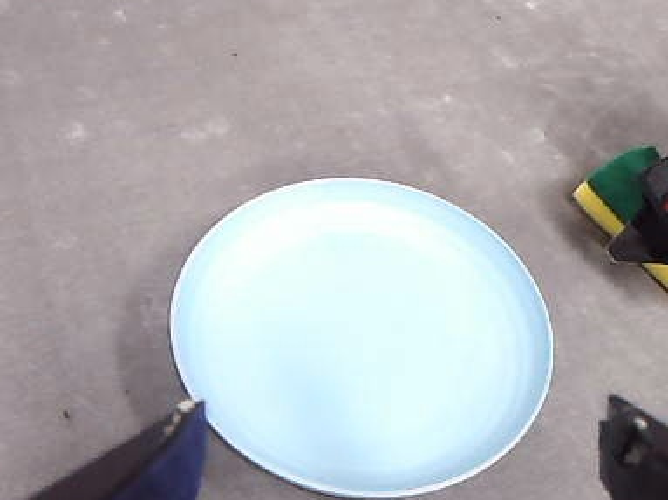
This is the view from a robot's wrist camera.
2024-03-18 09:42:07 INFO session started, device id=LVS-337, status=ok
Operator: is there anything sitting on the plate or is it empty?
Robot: the plate is empty.
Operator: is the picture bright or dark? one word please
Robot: bright
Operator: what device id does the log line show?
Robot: device id LVS-337
Operator: How far is pixel x=377, y=434 from the plate at x=361, y=335 in centimeters?
Robot: 5.9 cm.
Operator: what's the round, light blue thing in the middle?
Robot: it's a plate.
